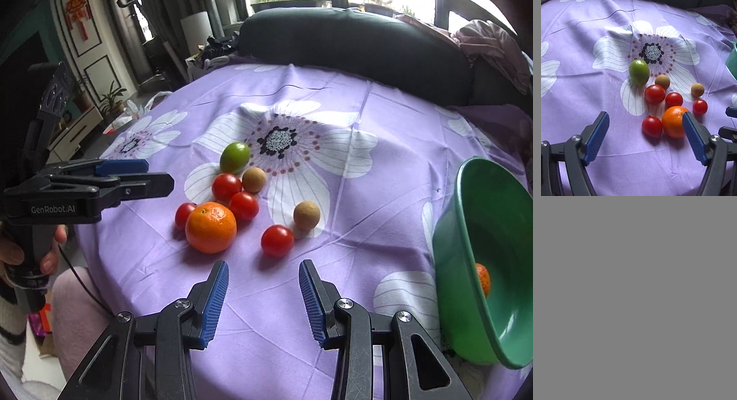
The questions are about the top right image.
Operator: Let's figure out how wide the green fruit near [639, 72] is.
Robot: 3.3 cm
Operator: Depth to the green fruit near [639, 72], please.
Robot: 18.9 cm
